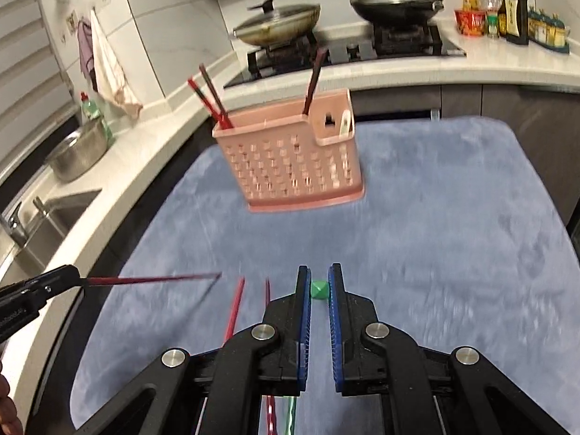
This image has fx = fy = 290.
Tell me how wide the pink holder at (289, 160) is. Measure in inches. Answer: approximately 7.0 inches
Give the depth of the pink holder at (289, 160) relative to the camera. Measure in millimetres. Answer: approximately 379 millimetres
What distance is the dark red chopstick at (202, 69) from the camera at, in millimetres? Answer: approximately 376 millimetres
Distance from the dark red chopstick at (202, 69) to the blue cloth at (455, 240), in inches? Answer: approximately 16.7 inches
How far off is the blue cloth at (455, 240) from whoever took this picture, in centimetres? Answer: approximately 33.0 centimetres
